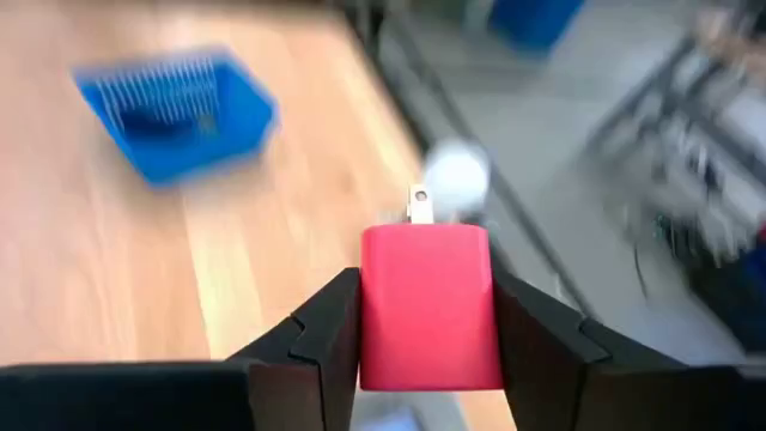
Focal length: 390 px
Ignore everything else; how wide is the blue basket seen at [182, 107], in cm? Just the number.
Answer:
14.9
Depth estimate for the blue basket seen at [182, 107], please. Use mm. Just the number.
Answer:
425
